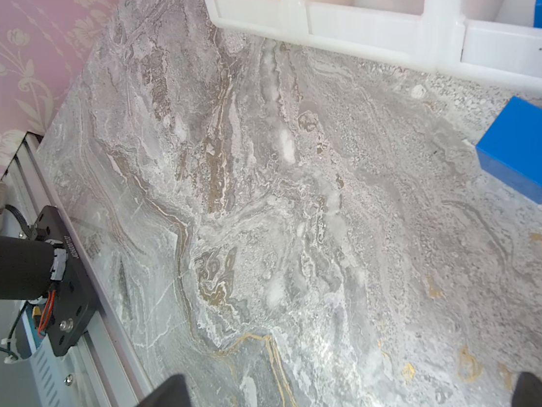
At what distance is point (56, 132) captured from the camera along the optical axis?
0.596m

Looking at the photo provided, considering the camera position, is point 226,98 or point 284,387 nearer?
point 284,387

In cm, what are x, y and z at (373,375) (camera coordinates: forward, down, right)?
(19.2, 9.8, 6.3)

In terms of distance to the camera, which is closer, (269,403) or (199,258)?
(269,403)

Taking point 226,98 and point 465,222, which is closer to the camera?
point 465,222

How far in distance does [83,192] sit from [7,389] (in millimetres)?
231

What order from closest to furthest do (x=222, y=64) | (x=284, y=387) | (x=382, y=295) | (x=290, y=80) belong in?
(x=382, y=295) → (x=284, y=387) → (x=290, y=80) → (x=222, y=64)

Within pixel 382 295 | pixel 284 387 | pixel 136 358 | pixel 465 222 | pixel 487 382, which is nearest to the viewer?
pixel 487 382

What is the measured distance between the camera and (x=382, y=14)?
0.641ft

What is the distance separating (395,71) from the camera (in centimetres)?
23.1

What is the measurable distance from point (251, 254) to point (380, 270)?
0.113 m

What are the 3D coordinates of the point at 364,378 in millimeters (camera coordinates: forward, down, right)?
(195, 101, 58)

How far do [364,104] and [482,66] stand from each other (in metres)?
0.095

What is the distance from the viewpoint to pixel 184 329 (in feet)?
1.008

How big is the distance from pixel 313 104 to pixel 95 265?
1.003ft

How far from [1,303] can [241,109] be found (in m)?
0.447

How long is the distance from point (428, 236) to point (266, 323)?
5.30 inches

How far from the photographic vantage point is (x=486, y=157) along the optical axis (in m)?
0.152

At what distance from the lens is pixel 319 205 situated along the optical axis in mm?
246

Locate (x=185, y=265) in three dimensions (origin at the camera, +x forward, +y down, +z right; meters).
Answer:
(0.327, 0.053, -0.073)

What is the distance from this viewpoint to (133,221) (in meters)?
0.400

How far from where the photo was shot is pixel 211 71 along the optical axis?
379 mm

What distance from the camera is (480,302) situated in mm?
161
